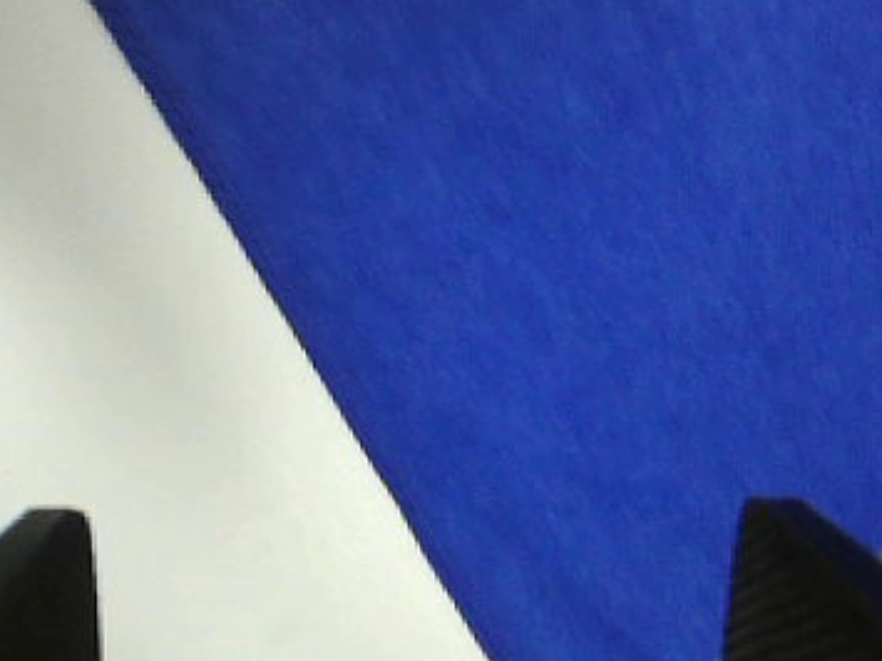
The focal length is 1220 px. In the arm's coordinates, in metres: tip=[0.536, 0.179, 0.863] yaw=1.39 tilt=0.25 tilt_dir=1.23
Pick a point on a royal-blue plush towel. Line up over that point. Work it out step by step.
Royal-blue plush towel: at (694, 120)
Going straight down, the gripper lands at: (234, 171)
Error right in the picture ≈ 0.098 m
Error up in the picture ≈ 0.006 m
Picture right, in the arm's axes = (cos(yaw), sin(yaw)) = (cos(1.39), sin(1.39)) = (0.180, 0.984)
Picture up, in the arm's axes = (-sin(yaw), cos(yaw)) = (-0.984, 0.180)
Move = error right * picture right + error up * picture up = 0.098 * (0.180, 0.984) + 0.006 * (-0.984, 0.180) = (0.012, 0.098) m
Goal = tip + move = (0.536, 0.179) + (0.012, 0.098) = (0.548, 0.277) m
Length of the move = sqrt(0.012^2 + 0.098^2) = 0.099 m
Lined up before moving (within 0.02 m)? 0.099 >= 0.02, so no
